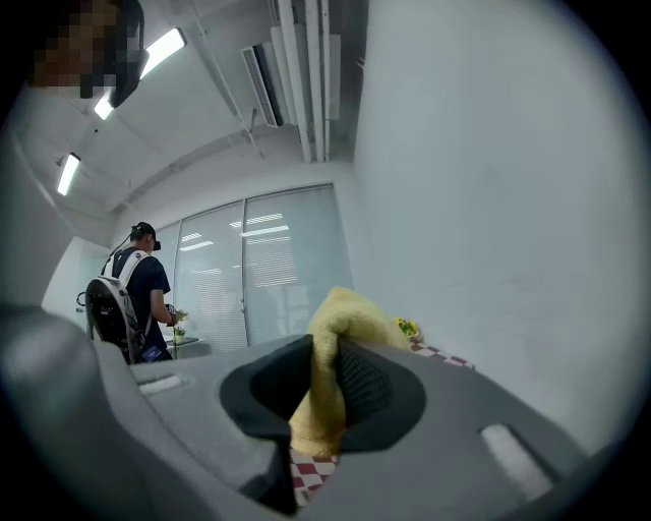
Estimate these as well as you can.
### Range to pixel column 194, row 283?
1.47 m

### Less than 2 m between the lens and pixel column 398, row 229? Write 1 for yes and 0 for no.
1

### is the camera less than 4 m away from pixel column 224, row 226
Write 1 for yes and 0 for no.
1

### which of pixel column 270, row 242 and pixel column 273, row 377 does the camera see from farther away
pixel column 270, row 242

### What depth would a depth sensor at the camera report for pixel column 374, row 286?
1.38 m

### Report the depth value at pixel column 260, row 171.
1.75 m

